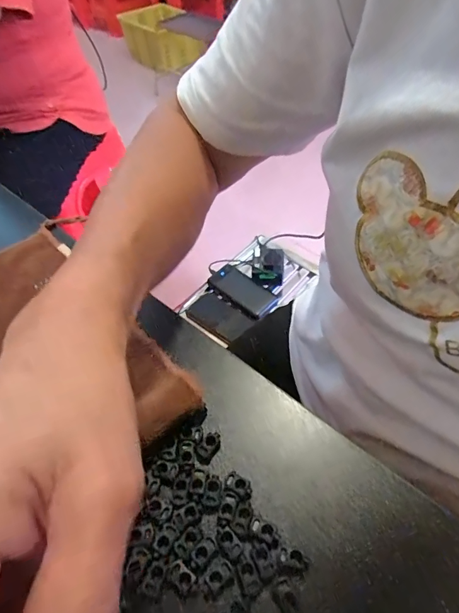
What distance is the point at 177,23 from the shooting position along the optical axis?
232.7 cm

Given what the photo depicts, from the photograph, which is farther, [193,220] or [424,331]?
[193,220]

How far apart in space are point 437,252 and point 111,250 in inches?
6.41

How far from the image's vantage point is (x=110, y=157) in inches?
39.71

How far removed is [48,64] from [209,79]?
3.303 ft

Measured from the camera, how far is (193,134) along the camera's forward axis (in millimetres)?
271

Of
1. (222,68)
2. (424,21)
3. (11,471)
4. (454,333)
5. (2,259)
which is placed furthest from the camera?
(2,259)

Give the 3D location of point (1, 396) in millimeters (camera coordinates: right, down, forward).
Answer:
(-68, 27, 120)

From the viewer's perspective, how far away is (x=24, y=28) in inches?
30.11

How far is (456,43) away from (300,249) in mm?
737

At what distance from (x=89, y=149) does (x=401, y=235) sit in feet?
3.055

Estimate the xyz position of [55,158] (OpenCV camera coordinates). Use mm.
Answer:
(-403, -344, 891)

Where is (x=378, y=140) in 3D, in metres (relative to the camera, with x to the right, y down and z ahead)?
(0.079, -0.088, 0.196)

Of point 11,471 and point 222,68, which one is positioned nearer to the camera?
point 11,471

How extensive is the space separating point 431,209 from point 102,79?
4.169 feet

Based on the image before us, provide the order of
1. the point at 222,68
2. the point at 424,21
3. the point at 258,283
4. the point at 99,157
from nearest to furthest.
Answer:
the point at 424,21, the point at 222,68, the point at 258,283, the point at 99,157

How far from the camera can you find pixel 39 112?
2.694ft

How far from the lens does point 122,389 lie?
0.136m

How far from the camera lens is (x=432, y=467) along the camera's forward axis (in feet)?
0.909

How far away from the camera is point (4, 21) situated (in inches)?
28.47

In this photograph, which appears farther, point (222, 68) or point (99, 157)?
point (99, 157)

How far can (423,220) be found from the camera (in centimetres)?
19.3
